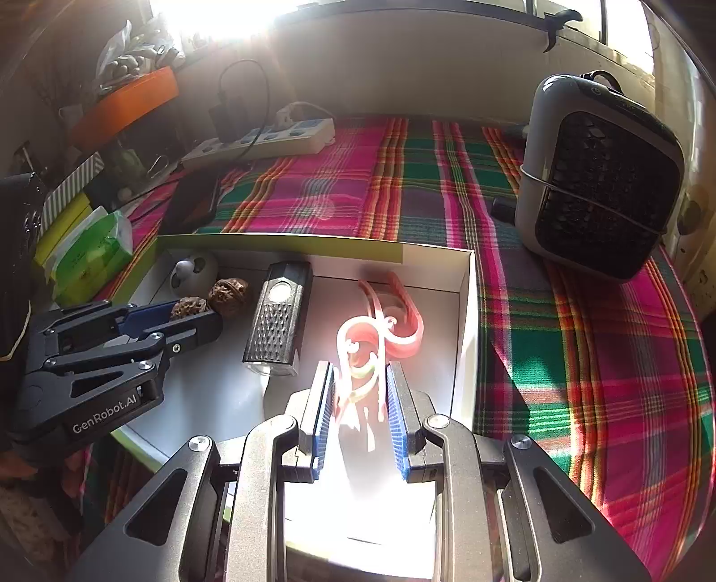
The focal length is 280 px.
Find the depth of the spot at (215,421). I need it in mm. 128 mm
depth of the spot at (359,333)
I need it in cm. 13.1 cm
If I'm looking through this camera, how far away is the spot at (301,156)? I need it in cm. 30.3 cm
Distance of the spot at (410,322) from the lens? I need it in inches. 5.4 in
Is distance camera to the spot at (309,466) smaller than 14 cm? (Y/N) Y
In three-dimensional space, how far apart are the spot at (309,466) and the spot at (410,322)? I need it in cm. 8.9 cm
